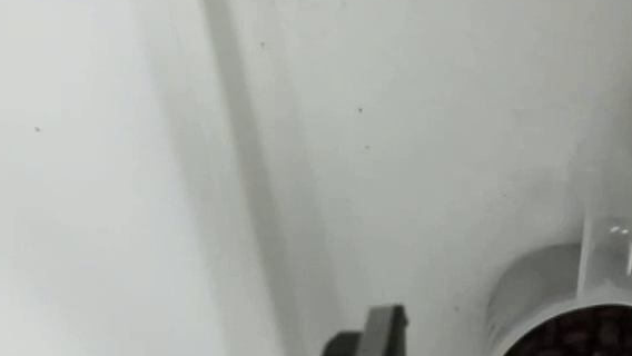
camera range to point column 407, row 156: 335mm
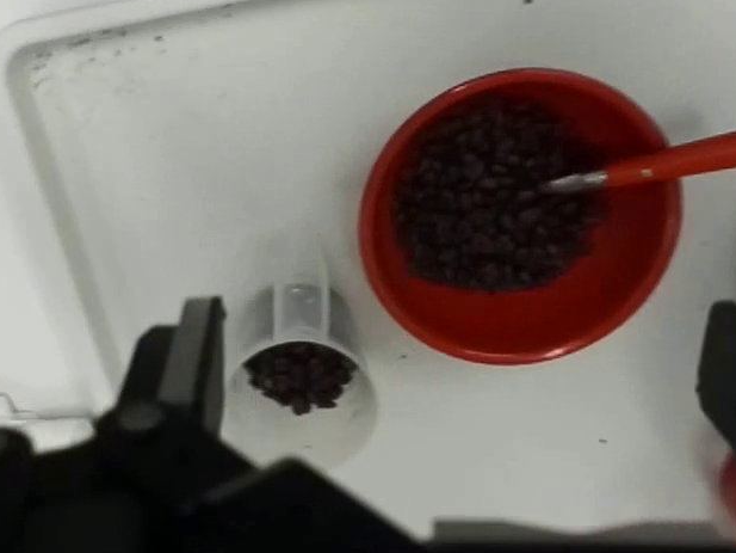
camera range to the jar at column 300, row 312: 471mm
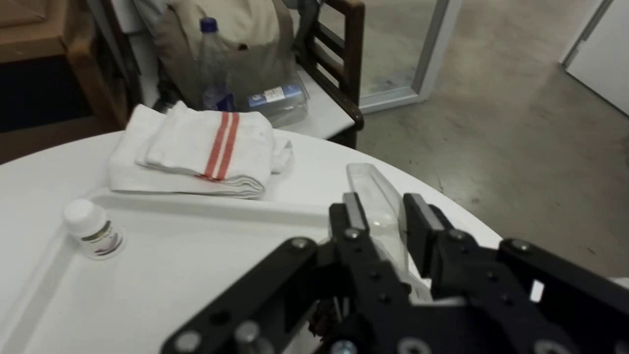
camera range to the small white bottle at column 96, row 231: 377mm
